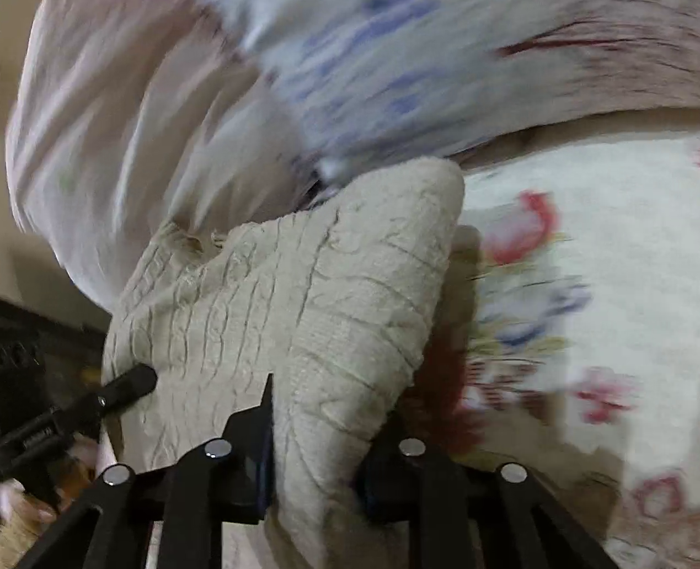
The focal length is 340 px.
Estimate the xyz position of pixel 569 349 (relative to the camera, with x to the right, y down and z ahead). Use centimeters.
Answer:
(9.1, 2.5, 11.6)

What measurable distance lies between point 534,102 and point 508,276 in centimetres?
8.3

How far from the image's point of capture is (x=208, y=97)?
197 millimetres

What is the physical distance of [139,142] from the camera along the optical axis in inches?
8.06

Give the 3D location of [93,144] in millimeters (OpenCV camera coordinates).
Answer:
(-205, -119, 200)

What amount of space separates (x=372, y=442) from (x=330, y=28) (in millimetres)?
174

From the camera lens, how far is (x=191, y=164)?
224 millimetres

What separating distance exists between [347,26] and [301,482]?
180mm

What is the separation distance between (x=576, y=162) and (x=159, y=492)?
207 mm

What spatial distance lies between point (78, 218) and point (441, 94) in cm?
32.3

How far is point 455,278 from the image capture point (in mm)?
168

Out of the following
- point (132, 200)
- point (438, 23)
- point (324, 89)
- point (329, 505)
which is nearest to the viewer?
point (329, 505)

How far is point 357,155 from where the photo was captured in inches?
7.53

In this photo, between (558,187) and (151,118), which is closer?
(558,187)

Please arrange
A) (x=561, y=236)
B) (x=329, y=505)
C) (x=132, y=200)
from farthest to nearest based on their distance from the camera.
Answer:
1. (x=132, y=200)
2. (x=561, y=236)
3. (x=329, y=505)

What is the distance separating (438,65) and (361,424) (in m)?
0.146

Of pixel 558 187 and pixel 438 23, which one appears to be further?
pixel 558 187

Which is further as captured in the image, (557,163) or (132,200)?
(132,200)

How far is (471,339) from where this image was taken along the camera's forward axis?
0.149 m

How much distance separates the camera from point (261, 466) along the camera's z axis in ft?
0.227

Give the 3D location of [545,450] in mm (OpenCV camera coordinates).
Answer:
(80, 64, 106)

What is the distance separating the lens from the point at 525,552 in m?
0.043

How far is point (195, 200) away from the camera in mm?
241
